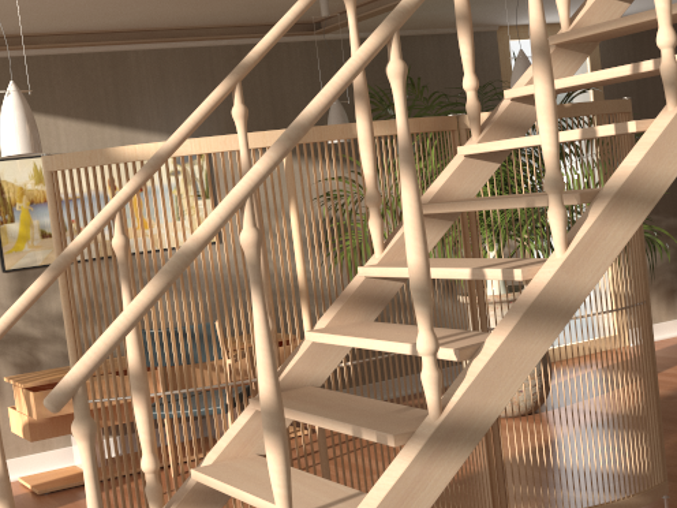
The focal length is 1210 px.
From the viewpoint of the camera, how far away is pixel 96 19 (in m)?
6.61

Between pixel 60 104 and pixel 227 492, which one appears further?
pixel 60 104

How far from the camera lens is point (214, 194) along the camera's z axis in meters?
7.45

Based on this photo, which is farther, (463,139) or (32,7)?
(32,7)

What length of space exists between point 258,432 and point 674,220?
6.27 metres

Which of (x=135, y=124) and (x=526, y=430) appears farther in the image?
(x=135, y=124)

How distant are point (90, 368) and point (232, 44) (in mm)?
5264

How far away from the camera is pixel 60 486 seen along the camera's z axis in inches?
253

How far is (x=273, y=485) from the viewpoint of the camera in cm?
267

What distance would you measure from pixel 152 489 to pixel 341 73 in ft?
4.69

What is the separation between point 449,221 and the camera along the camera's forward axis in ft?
13.0

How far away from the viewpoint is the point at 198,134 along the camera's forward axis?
7404 millimetres

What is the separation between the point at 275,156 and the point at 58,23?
430 cm

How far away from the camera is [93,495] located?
8.12 feet

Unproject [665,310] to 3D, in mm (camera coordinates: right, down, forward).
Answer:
(2486, 431, 9150)

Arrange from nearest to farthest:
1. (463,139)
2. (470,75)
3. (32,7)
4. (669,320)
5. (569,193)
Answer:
(569,193), (470,75), (463,139), (32,7), (669,320)

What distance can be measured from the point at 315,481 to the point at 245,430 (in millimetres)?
475

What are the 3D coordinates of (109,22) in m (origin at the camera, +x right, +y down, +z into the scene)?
(-1.26, -1.28, 6.76)

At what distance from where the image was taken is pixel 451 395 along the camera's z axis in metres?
2.90

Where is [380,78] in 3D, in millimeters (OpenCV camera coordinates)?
(275, -1153, 7999)

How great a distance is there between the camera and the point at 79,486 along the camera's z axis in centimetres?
650

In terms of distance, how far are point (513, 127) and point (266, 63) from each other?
3765 millimetres

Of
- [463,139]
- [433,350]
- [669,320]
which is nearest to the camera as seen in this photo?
[433,350]
